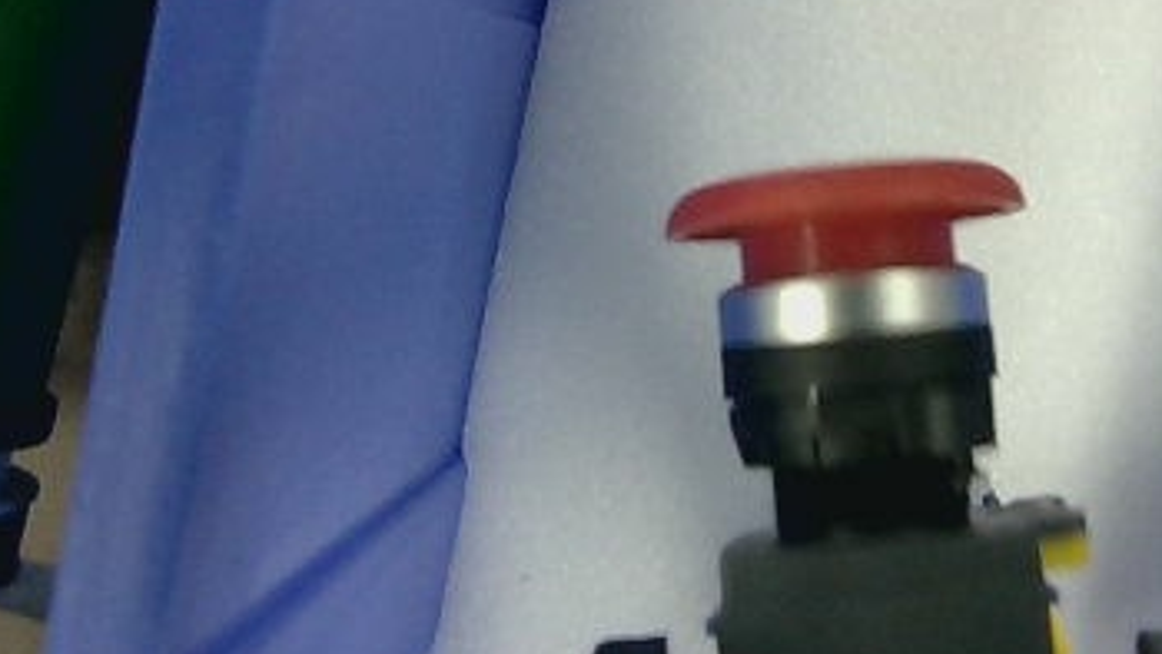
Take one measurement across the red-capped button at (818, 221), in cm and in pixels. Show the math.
Physical span ≈ 3.8 cm
Opposite edges: (672, 236), (1019, 202)
Apparent span = sqrt((1019 - 672)^2 + (236 - 202)^2) = 349 px
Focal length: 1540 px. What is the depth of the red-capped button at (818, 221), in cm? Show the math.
Depth = focal length * physical span / apparent span = 1540 * 3.8 / 349 = 16.8 cm
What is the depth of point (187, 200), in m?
0.144
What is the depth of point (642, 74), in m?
0.240
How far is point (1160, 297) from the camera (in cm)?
23.9
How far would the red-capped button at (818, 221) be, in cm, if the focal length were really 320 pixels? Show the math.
Depth = focal length * physical span / apparent span = 320 * 3.8 / 349 = 3.5 cm
